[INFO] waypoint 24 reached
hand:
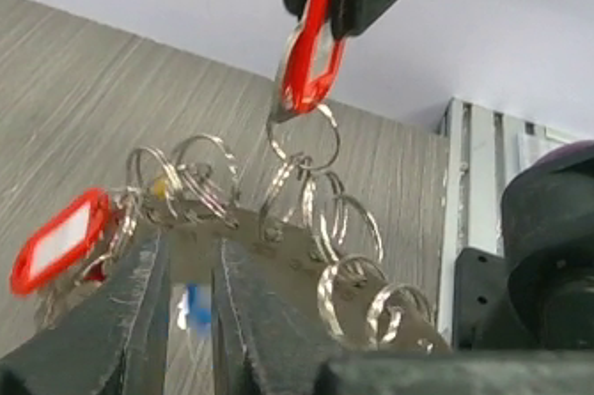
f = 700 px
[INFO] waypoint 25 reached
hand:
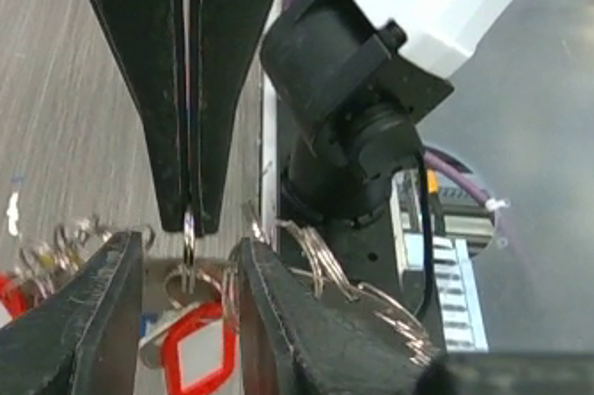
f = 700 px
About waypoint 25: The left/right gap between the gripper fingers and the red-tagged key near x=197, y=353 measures 0.1 inches to the right.
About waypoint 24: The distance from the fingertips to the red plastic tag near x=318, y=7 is 2.2 inches.
